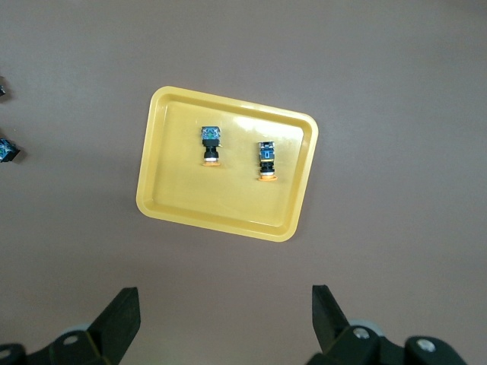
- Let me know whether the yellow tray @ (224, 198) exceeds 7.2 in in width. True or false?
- true
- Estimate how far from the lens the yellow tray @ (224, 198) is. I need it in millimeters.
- I'd say 624 mm.
